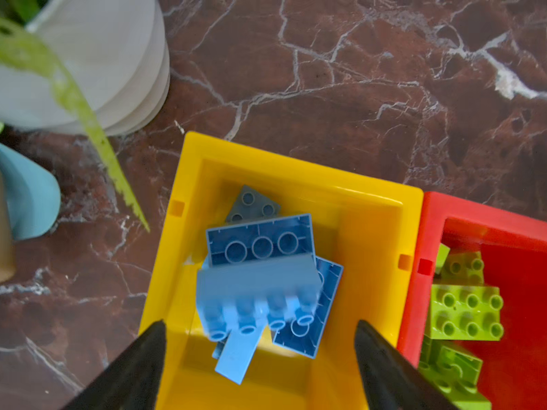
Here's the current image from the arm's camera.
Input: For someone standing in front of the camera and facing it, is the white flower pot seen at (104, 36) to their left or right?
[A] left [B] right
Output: B
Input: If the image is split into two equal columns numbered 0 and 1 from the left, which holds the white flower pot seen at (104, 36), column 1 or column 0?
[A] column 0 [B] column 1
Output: A
